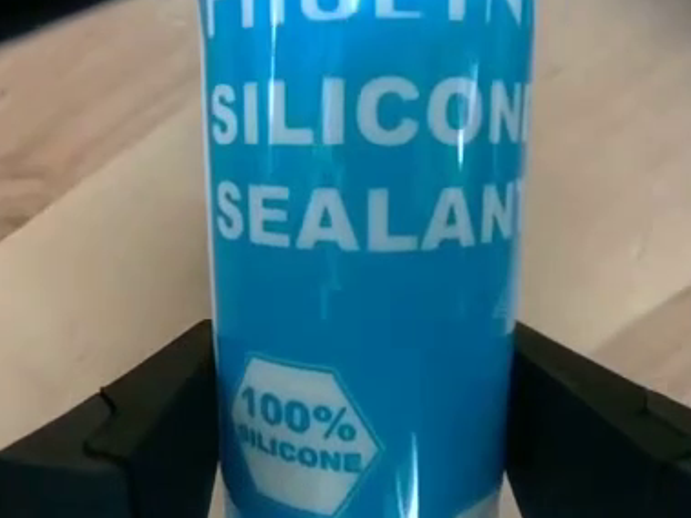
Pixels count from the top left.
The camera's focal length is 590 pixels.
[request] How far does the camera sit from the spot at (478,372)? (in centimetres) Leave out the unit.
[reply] 8.1
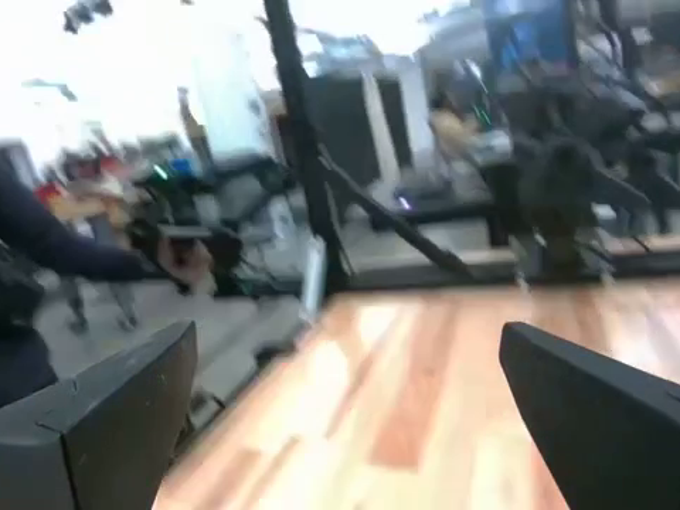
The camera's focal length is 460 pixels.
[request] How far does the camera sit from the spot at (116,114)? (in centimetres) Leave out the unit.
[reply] 355.4
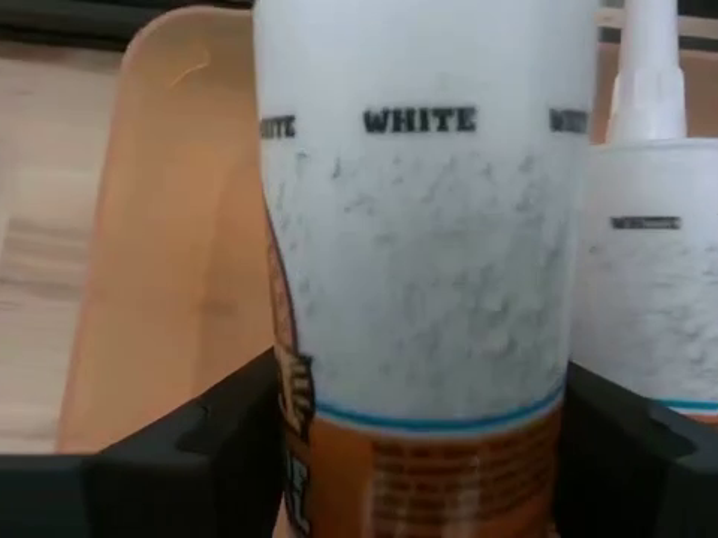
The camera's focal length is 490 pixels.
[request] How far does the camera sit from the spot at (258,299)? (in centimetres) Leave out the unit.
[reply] 17.0
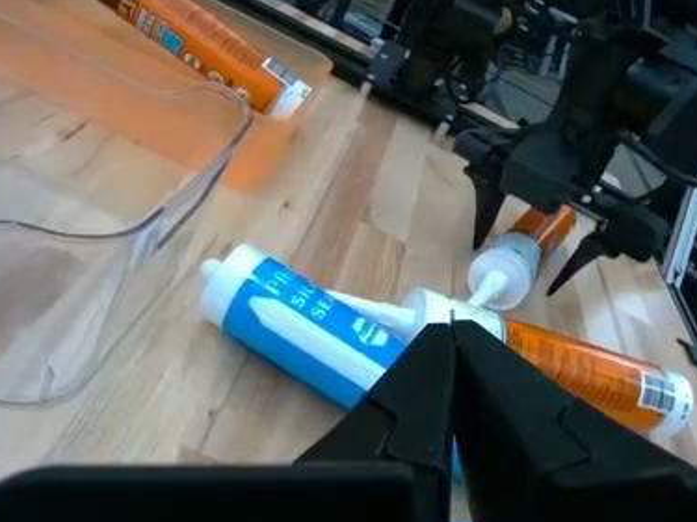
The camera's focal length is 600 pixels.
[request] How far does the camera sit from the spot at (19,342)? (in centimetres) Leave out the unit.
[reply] 30.2
